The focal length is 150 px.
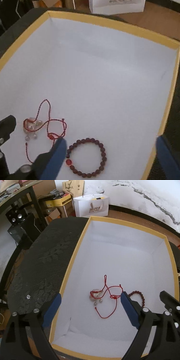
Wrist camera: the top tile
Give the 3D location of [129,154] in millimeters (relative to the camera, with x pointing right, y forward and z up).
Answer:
(60, 209, -100)

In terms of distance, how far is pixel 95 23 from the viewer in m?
0.23

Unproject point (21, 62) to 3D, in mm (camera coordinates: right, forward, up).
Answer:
(-124, 242, 51)

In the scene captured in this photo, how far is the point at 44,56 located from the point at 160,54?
0.734 feet

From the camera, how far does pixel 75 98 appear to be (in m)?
0.27

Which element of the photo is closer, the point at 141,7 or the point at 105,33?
the point at 105,33

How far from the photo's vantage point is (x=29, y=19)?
439mm

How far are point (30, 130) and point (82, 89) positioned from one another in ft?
0.40

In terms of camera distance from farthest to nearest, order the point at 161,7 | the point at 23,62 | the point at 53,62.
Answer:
the point at 161,7 > the point at 53,62 > the point at 23,62

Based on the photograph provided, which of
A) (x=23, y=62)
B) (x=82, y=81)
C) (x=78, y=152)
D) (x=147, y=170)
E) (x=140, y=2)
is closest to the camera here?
(x=147, y=170)

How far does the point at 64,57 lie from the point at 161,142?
27.3 cm

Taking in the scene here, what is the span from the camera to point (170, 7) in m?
1.12

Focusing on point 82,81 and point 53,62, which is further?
point 53,62

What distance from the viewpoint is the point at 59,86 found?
0.926 feet

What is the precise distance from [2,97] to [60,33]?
166mm

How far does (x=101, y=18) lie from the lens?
21.2cm

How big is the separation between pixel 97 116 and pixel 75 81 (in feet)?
0.27

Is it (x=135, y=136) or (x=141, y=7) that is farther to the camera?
(x=141, y=7)

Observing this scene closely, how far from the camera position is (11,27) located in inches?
16.98

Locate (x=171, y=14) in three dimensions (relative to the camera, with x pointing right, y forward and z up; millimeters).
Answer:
(725, 1098, 736)

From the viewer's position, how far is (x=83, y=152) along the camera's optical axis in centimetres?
22.0

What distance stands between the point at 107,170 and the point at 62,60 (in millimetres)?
234

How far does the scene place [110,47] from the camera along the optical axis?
255mm
